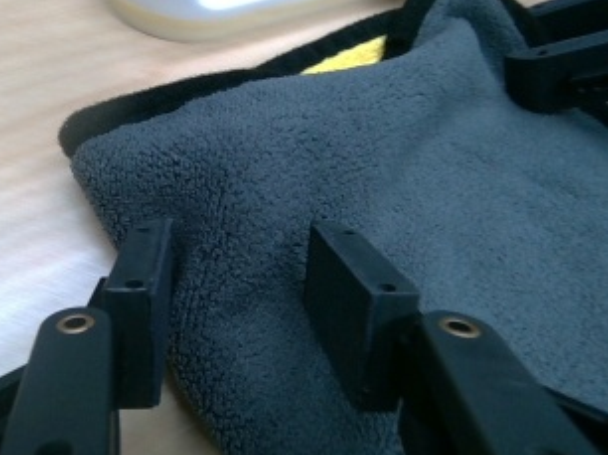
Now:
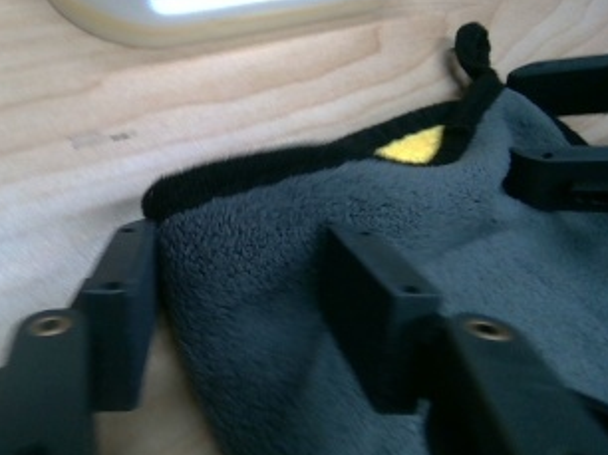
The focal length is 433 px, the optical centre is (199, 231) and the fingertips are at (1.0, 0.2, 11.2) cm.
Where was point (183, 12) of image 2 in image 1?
[230, 6]
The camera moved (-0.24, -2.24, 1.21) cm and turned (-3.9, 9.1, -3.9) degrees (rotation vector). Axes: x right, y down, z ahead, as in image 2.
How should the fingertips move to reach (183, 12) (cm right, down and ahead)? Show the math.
Same point in image 1: (230, 6)
Lens distortion: small
Corrected for the turn = (230, 6) rotated by (3.9, -9.1, 3.9) degrees = (178, -32)
Shift in y = -32 - 12 = -44 px
Pixels from centre = -32 - 231 = -263 px
Depth = (focal length × move down - pixels from centre × move ahead) / shift = (433 × (-2.24) - (-263) × 1.21) / (-44) = (-969.92 - (-318.23)) / (-44) = -651.69 / (-44) = 14.8 cm
Right of the camera = (x - centre x) × depth / focal length = (183 - 199) × 14.8 / 433 = -0.5 cm
Down from the camera = (y - centre y) × depth / focal length = (12 - 231) × 14.8 / 433 = -7.5 cm
From the fingertips = (right, down, depth) - fingertips = (-0.5, -7.5, 14.8) - (1.0, 0.2, 11.2) = (-1.5, -7.7, 3.6) cm
Between the fingers? no
